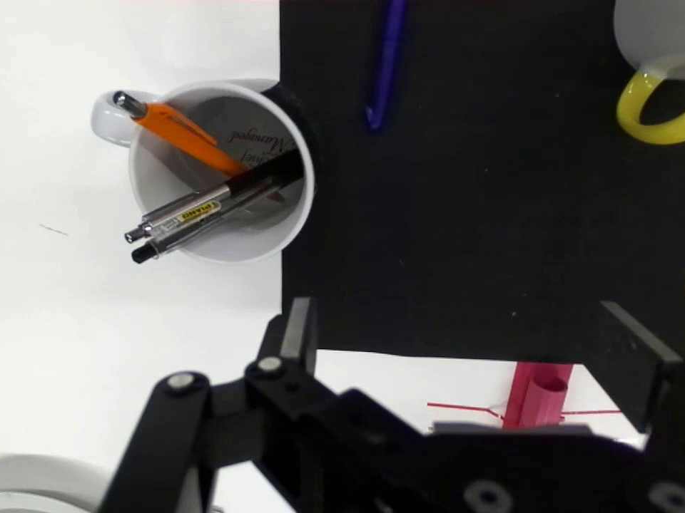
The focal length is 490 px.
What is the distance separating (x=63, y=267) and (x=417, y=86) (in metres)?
0.28

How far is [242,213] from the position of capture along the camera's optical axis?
0.990ft

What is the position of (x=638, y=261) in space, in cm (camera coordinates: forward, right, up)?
(34.0, 20.9, -0.3)

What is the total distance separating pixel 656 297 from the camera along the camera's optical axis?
0.35 m

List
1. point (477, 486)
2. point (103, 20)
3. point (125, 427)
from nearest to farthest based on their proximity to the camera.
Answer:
point (477, 486), point (103, 20), point (125, 427)

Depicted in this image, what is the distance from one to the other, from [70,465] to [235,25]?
388 millimetres

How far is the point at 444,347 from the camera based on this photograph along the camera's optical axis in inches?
14.62

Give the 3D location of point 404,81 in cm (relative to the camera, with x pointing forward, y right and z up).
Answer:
(30.5, 3.9, 11.0)

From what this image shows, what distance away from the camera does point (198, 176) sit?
29.2cm

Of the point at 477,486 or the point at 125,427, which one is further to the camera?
the point at 125,427

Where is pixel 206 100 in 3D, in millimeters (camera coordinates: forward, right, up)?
(278, -77, 88)

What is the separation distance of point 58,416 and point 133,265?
0.527 ft

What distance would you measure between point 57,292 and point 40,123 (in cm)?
12.3

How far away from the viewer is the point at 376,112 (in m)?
0.31

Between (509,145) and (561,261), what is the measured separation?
9.3 cm

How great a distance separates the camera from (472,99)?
30.6 cm

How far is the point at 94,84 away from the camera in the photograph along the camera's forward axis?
31.4 cm

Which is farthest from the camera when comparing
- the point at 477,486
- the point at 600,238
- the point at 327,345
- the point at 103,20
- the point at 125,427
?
the point at 125,427

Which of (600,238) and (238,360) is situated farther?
(238,360)

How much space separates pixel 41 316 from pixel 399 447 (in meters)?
0.38

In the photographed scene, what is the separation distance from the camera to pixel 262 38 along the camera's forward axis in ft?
0.98

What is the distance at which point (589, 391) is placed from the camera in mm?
384
